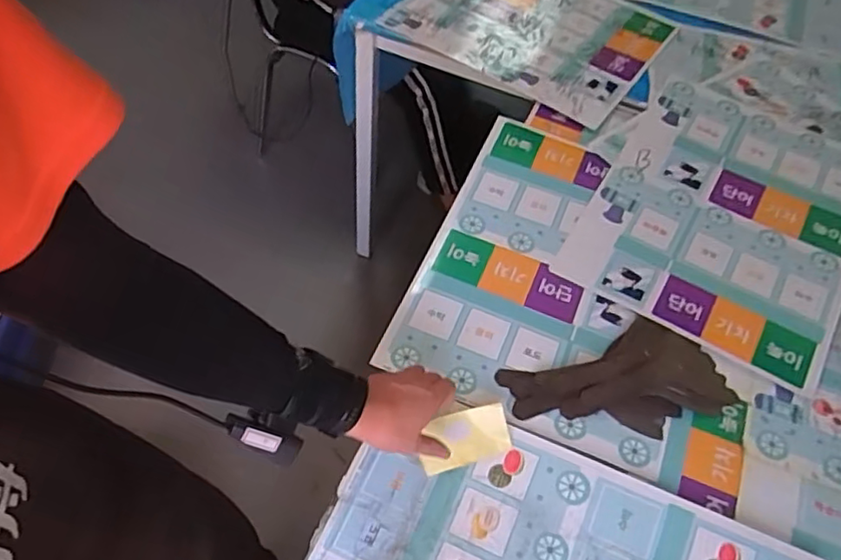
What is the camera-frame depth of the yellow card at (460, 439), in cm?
72.6
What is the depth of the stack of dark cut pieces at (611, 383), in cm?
79.0
